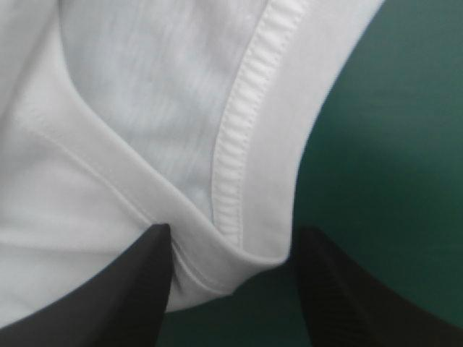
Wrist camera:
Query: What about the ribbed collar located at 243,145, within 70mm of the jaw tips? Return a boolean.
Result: true
